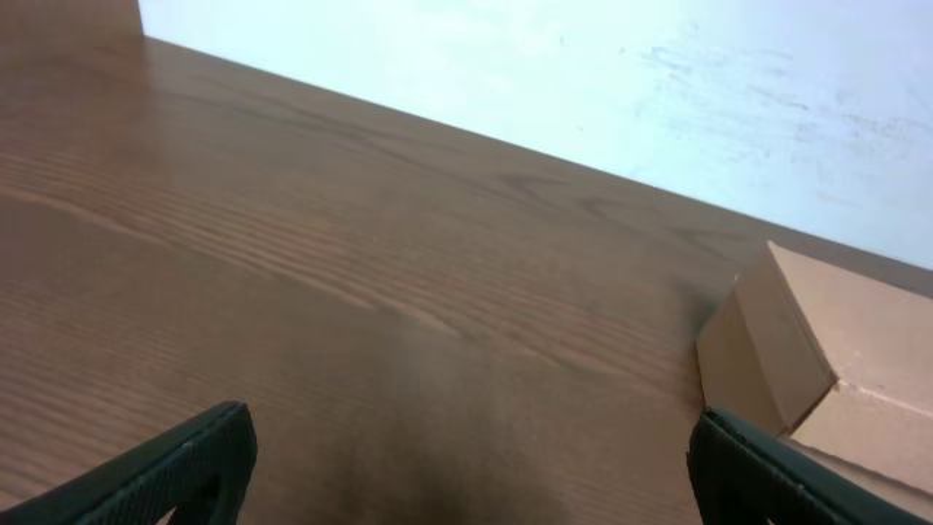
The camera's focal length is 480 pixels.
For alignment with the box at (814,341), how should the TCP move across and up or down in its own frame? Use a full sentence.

In the gripper frame, pointing the fingers straight at the box at (814,341) calls for a shift of 0.174m to the right and 0.067m down.

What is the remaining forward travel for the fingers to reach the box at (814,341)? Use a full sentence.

The forward offset of the box at (814,341) from the gripper's fingertips along the tool axis is 0.125m.

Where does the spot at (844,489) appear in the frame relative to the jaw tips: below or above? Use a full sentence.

In the frame, the spot at (844,489) is below the jaw tips.

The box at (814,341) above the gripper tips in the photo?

Yes.

